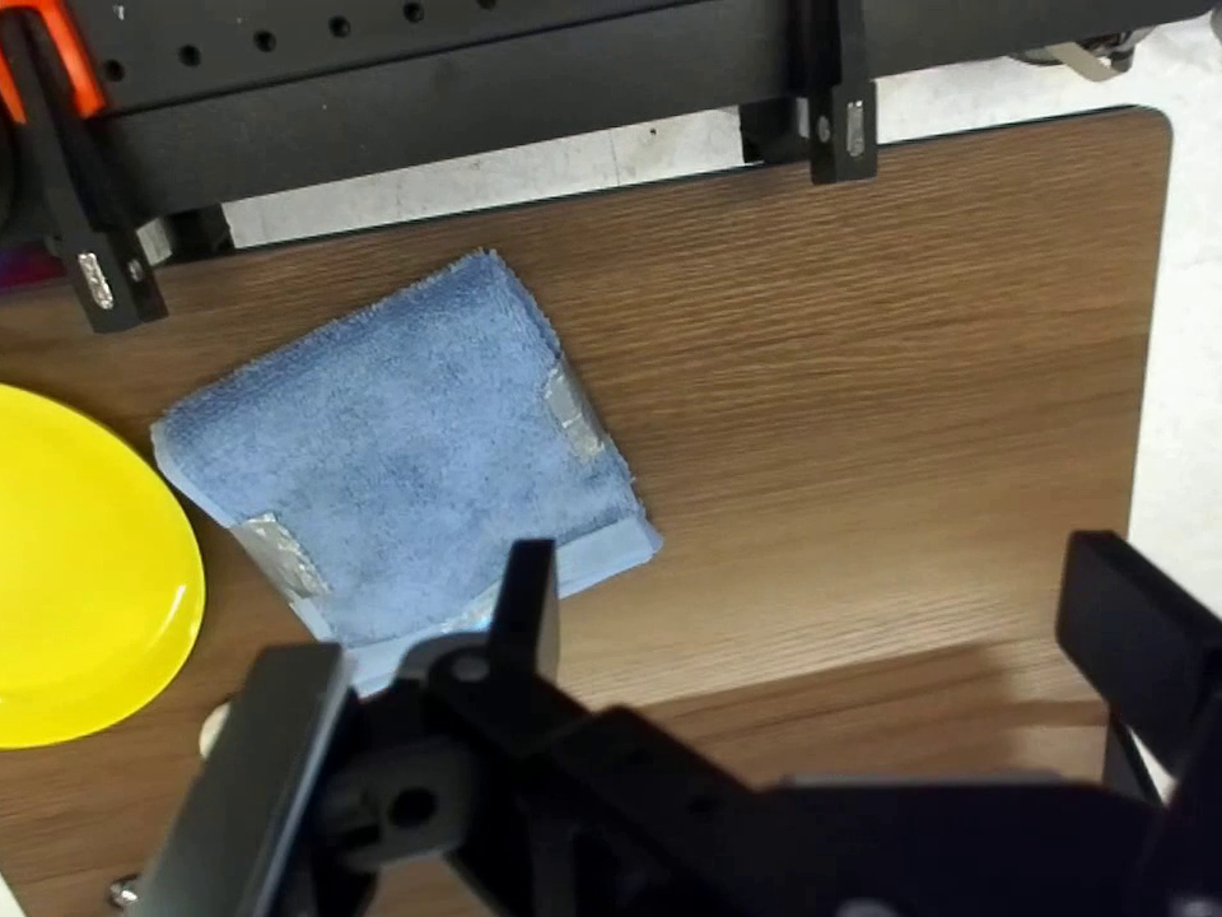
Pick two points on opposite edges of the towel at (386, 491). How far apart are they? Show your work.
Physical size ≈ 15.9 cm
Endpoints: (254, 557), (583, 395)
Size in pixels = √((583 - 254)² + (557 - 395)²) = 367 px
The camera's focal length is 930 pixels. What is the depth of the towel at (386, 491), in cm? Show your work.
Distance from the camera = focal length × physical size / size in pixels = 930 × 15.9 / 367 = 40.3 cm
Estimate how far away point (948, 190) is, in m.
0.41
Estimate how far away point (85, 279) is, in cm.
30.5
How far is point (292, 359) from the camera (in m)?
0.37
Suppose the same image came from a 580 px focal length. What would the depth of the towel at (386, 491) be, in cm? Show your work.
Distance from the camera = focal length × physical size / size in pixels = 580 × 15.9 / 367 = 25.1 cm
